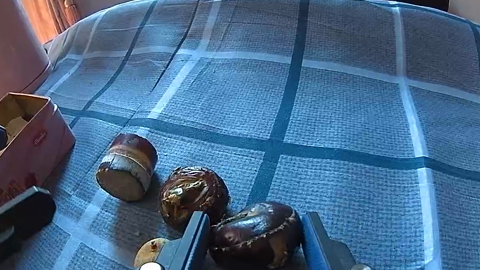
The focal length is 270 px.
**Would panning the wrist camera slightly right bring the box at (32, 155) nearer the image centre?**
no

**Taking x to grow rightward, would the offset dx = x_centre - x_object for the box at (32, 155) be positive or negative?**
positive

